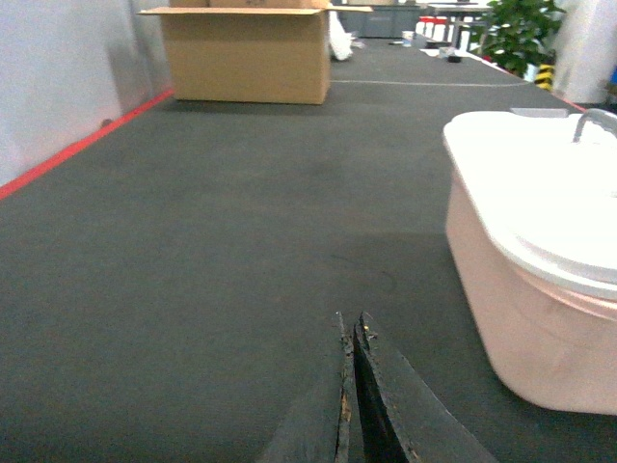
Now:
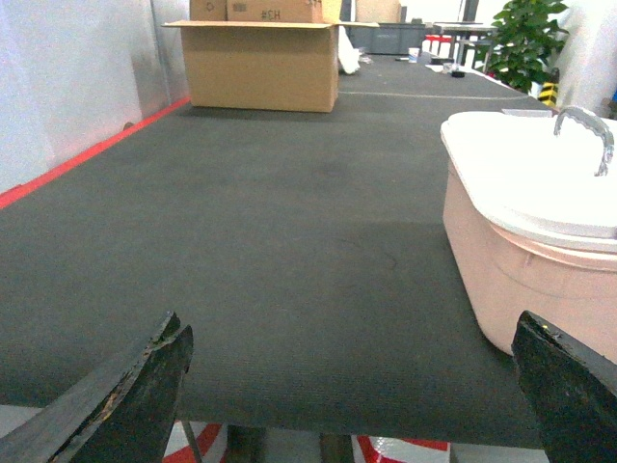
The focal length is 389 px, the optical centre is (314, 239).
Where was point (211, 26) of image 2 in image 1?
[192, 13]
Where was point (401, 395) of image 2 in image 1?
hidden
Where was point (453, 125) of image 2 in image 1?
[458, 130]
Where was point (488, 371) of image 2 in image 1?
[502, 420]
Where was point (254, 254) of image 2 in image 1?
[239, 275]
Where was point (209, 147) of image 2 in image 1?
[192, 146]
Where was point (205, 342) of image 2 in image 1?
[181, 390]
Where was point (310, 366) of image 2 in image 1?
hidden
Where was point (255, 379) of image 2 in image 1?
[238, 435]
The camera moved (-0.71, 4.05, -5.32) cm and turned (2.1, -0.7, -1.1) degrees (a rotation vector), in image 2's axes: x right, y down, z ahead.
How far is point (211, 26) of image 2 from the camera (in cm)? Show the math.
In image 1: (192, 13)
Lens distortion: small
Corrected for the turn = (192, 13) rotated by (-2.1, 0.7, 1.1) degrees = (204, 30)
Parallax in x = 204 − 211 = -7 px, too small to triangulate
Estimated depth ≈ 109.4 cm
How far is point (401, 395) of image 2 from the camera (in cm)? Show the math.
In image 1: hidden, so can't triangulate
Estimated depth ≈ 36.0 cm
